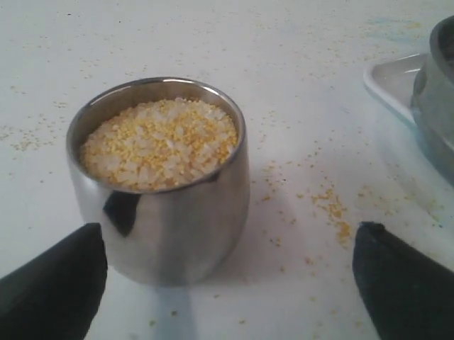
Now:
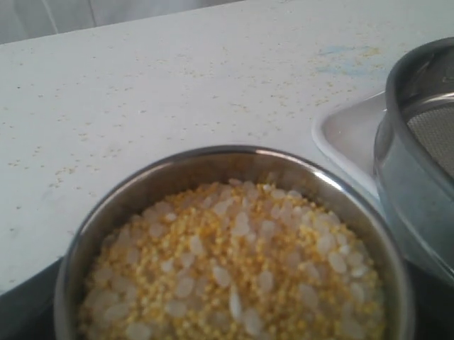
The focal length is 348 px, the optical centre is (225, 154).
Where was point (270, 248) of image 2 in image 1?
moved
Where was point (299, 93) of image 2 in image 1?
[351, 49]
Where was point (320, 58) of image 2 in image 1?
[369, 25]
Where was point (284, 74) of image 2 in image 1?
[339, 34]
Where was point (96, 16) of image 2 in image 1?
out of view
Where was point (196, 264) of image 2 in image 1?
moved
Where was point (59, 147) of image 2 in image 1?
[161, 67]
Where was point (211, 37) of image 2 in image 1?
[275, 0]
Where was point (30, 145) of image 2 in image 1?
[138, 63]
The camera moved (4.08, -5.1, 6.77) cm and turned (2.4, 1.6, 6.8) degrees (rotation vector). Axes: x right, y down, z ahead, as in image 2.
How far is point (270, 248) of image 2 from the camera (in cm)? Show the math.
In image 1: it moved, so can't triangulate
Depth ≈ 7.9 cm
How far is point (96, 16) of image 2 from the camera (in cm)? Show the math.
In image 1: out of view, so can't triangulate
Depth ≈ 46.5 cm
